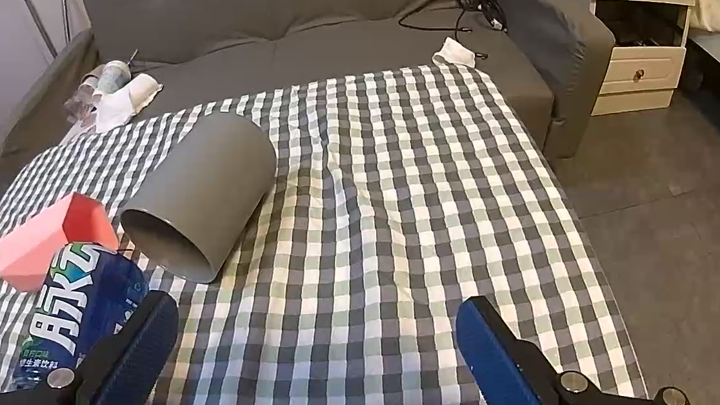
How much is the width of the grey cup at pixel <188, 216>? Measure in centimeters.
Around 6.5 cm.
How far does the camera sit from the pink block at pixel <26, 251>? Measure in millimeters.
Around 233 mm.
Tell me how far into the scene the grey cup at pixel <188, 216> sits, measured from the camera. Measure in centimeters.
Around 21.0 cm.
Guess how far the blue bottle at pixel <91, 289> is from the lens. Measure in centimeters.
Around 18.0 cm.
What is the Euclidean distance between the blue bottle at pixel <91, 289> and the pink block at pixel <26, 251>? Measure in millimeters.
Around 109 mm.
